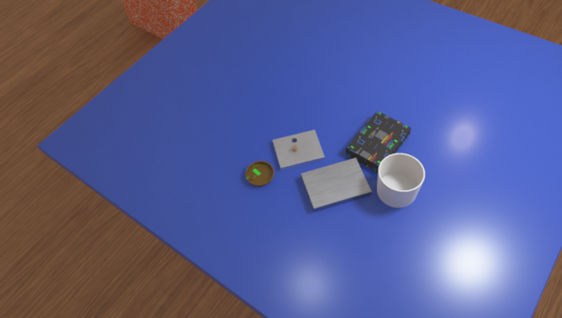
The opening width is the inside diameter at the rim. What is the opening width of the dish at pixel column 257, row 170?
Around 5 cm.
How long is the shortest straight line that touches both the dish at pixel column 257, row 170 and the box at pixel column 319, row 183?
Around 5 cm.
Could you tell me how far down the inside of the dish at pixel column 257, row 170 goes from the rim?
Around 1 cm.
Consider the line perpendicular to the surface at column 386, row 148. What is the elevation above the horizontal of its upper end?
Around 90 degrees.
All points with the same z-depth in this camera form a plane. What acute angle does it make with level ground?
Around 34 degrees.
